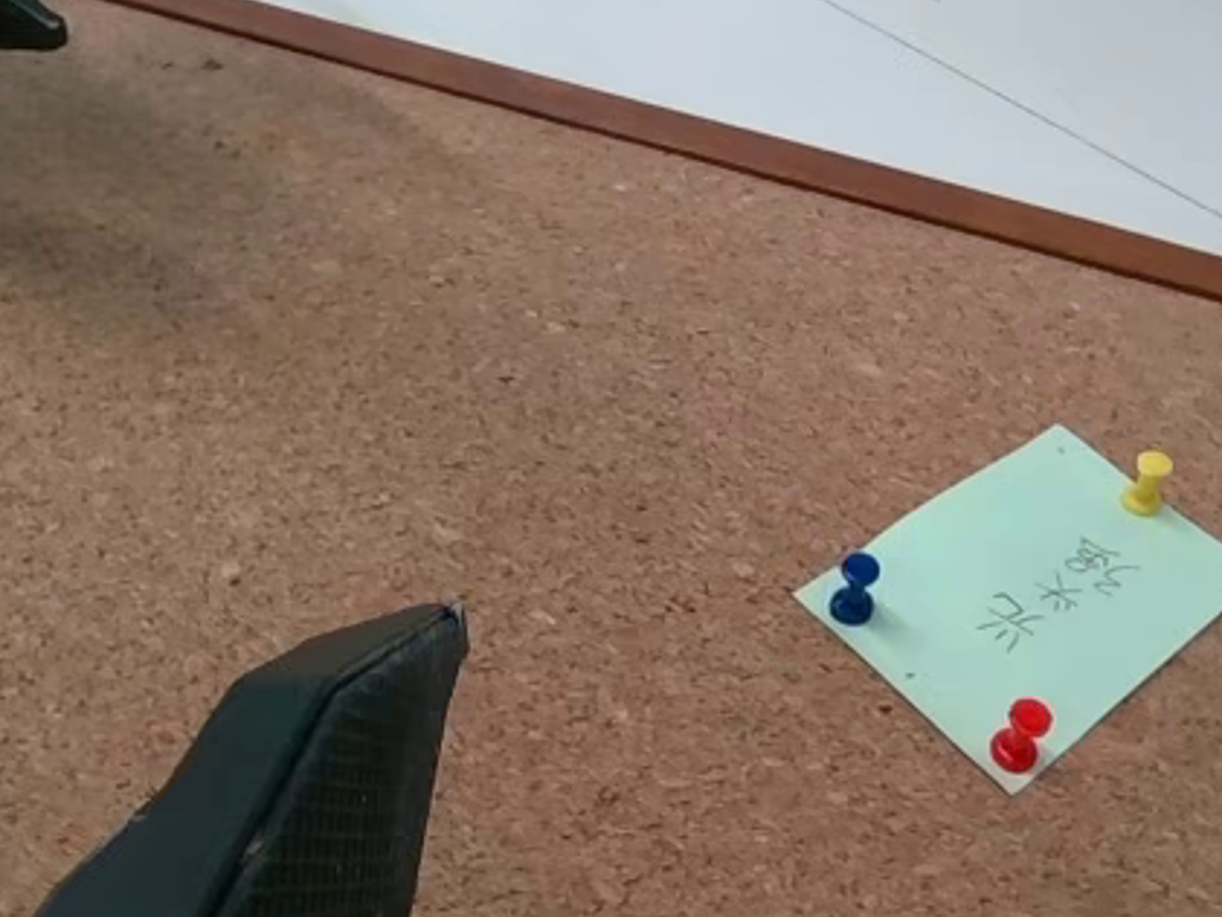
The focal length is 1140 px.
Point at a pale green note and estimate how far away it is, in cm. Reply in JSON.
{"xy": [1031, 602], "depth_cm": 20.2}
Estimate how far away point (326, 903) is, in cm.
7.2
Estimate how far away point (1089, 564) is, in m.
0.209
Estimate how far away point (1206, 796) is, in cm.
17.9
